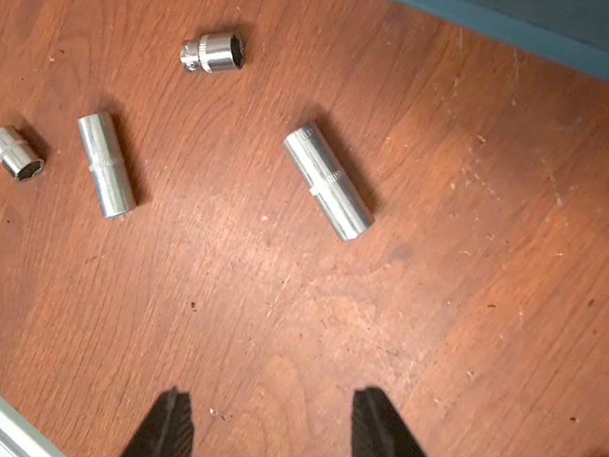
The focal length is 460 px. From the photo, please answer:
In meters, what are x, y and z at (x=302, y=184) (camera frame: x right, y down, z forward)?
(-0.001, -0.019, 0.204)

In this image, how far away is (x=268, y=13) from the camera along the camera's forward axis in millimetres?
189

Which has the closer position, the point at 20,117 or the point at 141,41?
the point at 141,41

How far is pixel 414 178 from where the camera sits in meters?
0.191

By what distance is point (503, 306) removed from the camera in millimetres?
195

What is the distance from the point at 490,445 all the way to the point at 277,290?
10.7 centimetres

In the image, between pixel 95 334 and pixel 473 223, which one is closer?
pixel 473 223

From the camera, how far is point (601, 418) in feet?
0.644

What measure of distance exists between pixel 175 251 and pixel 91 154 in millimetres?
60

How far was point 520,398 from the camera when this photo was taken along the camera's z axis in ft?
0.664

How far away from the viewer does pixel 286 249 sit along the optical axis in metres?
0.214

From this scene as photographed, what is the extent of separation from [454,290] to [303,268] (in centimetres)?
6.4

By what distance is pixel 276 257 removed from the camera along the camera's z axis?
0.216 meters

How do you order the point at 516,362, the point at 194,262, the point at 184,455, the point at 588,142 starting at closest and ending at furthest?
the point at 184,455
the point at 588,142
the point at 516,362
the point at 194,262

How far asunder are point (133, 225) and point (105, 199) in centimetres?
2.2

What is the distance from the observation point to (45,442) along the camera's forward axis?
28.4 centimetres

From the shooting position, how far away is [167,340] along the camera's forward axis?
244 mm

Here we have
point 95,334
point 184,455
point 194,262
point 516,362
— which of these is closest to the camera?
point 184,455

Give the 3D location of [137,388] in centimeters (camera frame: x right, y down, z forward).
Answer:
(-9.0, 7.8, 25.6)

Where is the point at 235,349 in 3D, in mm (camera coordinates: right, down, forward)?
(-34, 53, 234)

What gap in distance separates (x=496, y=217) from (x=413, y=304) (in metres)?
0.048

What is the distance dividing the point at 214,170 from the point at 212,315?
0.068m

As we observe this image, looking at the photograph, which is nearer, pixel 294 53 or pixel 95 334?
pixel 294 53
